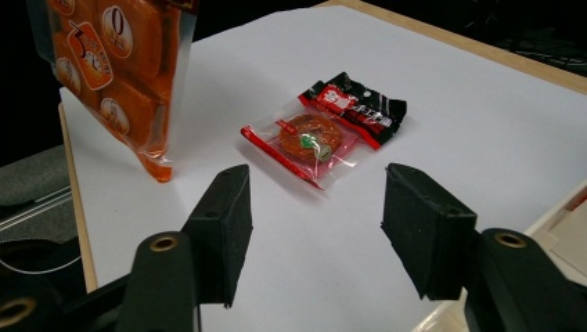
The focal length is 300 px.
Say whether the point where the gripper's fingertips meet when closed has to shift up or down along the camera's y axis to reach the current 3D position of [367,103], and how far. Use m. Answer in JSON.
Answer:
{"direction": "up", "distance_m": 0.078}

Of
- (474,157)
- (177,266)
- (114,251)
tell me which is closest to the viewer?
(177,266)

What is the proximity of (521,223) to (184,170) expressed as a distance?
30.6 cm

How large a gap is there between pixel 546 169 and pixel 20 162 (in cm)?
186.6

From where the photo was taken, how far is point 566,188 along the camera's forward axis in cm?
25.4

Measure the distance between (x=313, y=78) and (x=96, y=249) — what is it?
0.32 m

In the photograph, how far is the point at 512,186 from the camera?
261 mm

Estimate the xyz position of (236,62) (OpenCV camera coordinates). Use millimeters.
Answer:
(-87, -158, 461)

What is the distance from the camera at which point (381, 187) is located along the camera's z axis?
27.4 centimetres

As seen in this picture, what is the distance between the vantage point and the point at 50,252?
1.204ft

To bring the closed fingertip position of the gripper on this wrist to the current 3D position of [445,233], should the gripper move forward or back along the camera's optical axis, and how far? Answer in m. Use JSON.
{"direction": "back", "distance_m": 0.043}

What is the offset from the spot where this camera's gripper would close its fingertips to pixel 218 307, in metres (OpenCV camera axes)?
(-0.063, 0.096, 0.104)

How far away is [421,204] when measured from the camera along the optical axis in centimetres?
7.5

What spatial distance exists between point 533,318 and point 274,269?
19.9cm

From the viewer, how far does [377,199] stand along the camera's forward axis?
26.5 cm

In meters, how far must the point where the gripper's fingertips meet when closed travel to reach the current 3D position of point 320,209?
0.16

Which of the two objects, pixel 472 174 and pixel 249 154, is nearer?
pixel 472 174

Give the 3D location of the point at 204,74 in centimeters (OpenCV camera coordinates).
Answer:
(-13.2, -13.7, 44.6)

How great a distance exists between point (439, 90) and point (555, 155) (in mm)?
136

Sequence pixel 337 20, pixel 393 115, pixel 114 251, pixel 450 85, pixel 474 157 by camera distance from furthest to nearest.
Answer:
pixel 337 20
pixel 450 85
pixel 393 115
pixel 474 157
pixel 114 251

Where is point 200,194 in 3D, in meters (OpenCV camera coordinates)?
(-0.089, 0.027, 0.289)

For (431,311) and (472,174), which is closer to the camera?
(431,311)

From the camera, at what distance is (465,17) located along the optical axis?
4.919 feet

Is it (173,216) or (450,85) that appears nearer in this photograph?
(173,216)

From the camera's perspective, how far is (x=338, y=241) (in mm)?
242

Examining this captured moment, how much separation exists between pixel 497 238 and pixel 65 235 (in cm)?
137.1

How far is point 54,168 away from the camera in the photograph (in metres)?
1.34
